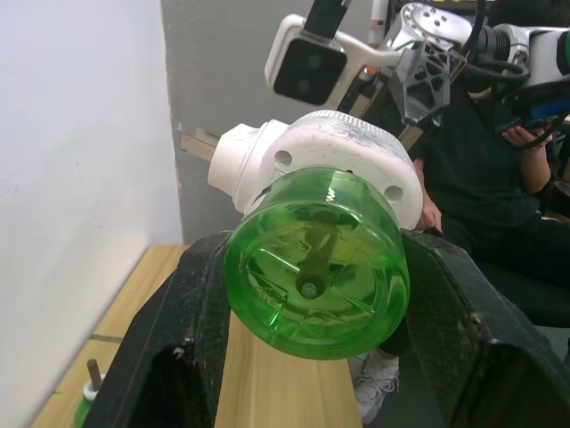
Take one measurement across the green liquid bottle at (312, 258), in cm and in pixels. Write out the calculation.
Physical span ~ 4.9 cm
Endpoints: (297, 171), (331, 358)
Apparent span = sqrt((331 - 297)**2 + (358 - 171)**2) = 190 px
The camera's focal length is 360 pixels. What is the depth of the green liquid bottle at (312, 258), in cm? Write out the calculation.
Distance from the camera = focal length * physical span / apparent span = 360 * 4.9 / 190 = 9.3 cm
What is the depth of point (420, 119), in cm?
13.4
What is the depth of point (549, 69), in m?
0.26
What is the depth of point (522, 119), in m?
0.29
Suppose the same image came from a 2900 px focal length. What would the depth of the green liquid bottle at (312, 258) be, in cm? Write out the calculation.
Distance from the camera = focal length * physical span / apparent span = 2900 * 4.9 / 190 = 74.8 cm
